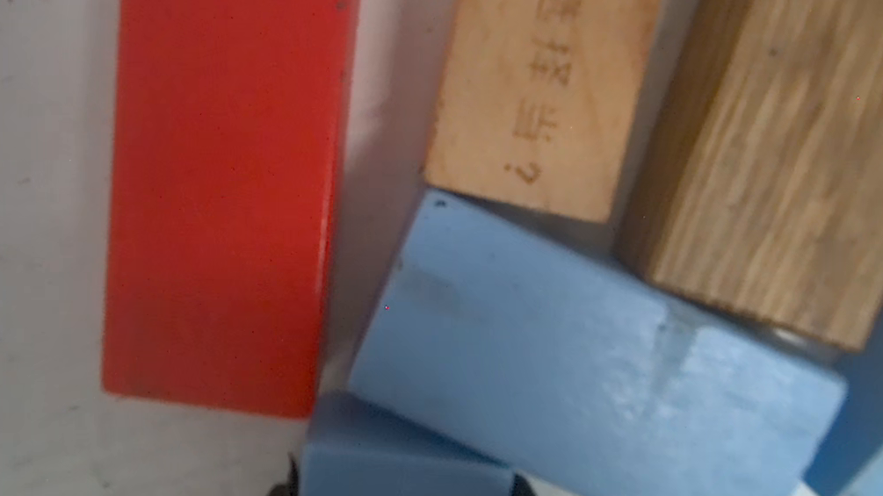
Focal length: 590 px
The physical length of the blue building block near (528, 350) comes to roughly 5.9 cm.
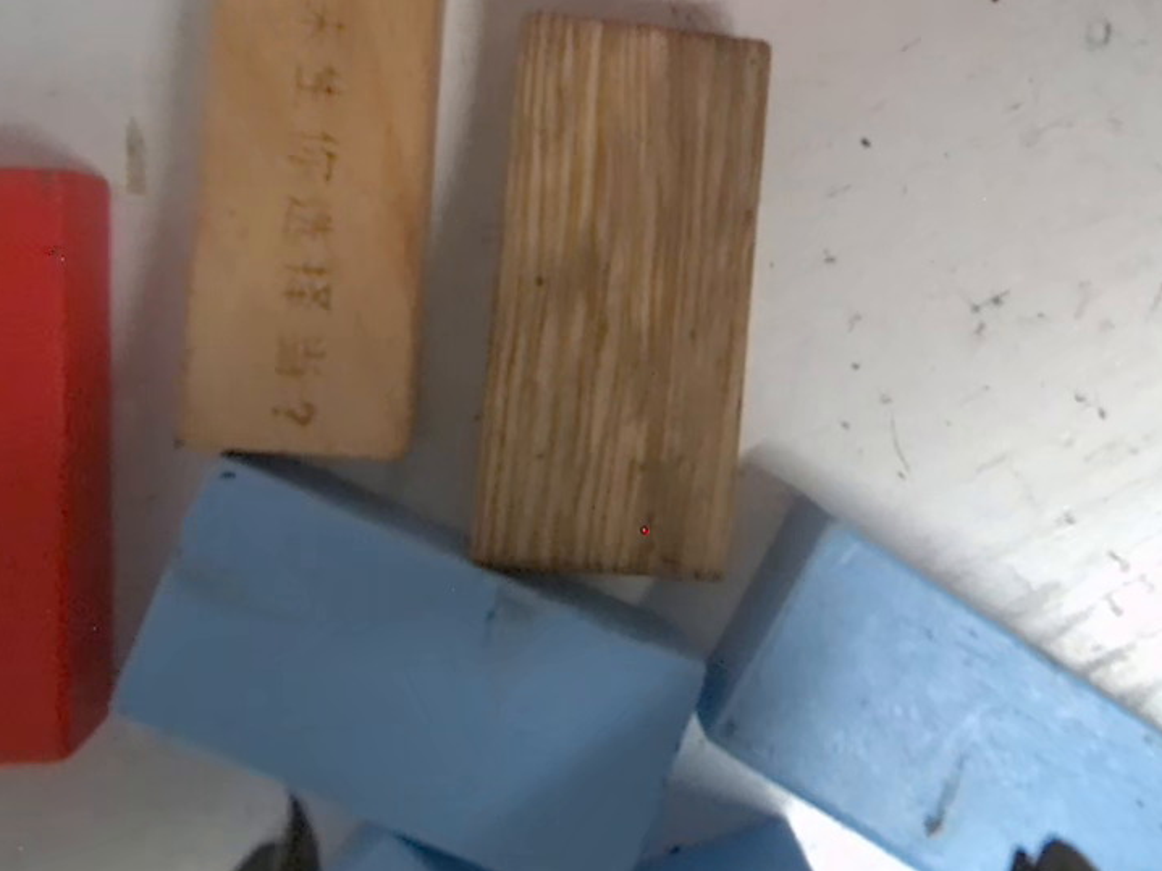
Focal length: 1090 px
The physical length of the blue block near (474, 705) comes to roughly 6.0 cm.
